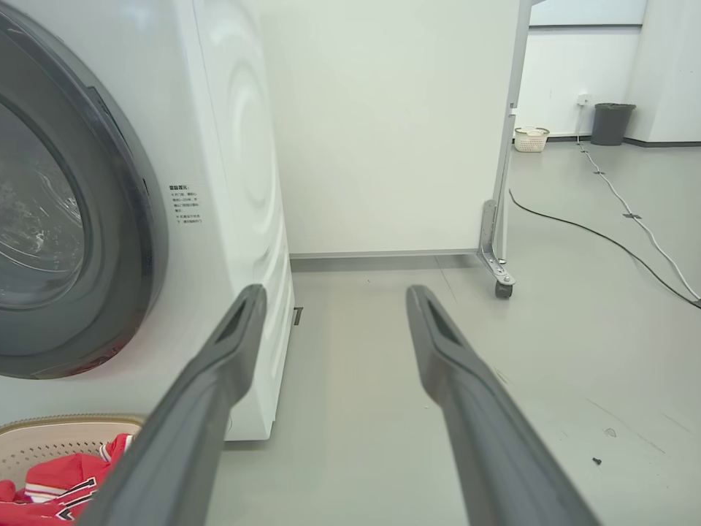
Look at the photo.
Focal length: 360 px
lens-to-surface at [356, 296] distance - 107 cm
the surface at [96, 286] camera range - 39 cm
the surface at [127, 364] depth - 50 cm
